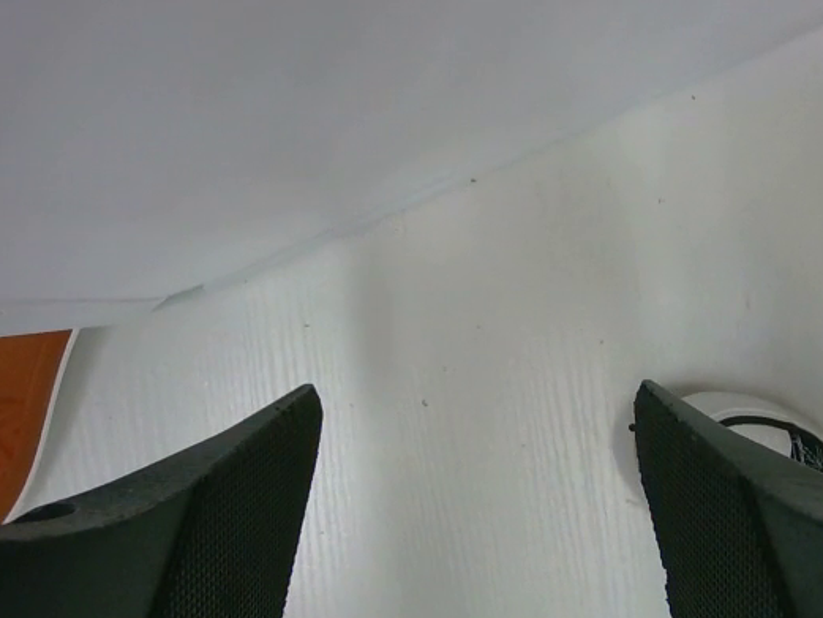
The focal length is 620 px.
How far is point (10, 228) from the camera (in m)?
0.273
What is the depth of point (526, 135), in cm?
31.0
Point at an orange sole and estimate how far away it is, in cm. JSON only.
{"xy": [8, 370], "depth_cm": 24.8}
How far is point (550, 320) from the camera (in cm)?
31.4
